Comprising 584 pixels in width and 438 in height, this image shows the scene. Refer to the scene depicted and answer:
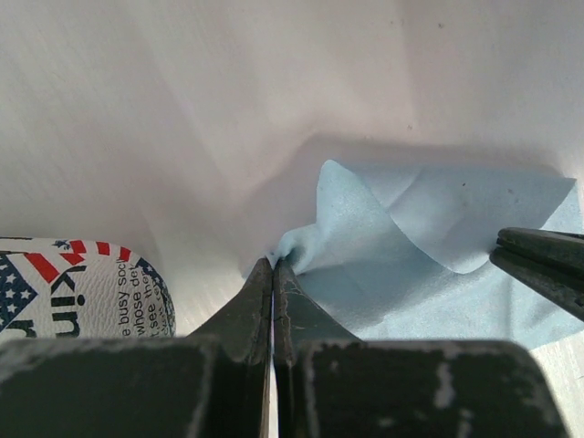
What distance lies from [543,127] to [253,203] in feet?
0.347

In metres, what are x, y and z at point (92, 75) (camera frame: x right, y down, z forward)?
(-0.065, -0.047, 0.125)

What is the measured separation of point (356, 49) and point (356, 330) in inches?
4.20

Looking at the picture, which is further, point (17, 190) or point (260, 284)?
point (17, 190)

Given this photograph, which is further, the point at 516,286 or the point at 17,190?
the point at 516,286

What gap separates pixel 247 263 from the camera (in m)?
0.152

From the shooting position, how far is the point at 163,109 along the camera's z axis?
0.427ft

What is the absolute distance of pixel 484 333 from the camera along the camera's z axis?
0.168 m

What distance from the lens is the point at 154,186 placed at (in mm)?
139

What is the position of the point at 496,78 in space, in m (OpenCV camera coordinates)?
(0.068, -0.047, 0.133)

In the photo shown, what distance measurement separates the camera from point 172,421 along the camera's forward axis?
0.029 meters

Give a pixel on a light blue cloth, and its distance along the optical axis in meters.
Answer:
(436, 229), 0.145 meters

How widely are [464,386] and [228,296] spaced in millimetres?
132

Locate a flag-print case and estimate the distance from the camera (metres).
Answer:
(7, 311), 0.111 metres

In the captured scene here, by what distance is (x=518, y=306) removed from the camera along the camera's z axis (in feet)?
0.531

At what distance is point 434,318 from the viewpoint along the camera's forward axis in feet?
0.541

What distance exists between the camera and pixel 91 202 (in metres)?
0.140

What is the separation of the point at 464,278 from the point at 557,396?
8.9 centimetres

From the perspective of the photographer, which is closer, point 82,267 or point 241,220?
point 82,267
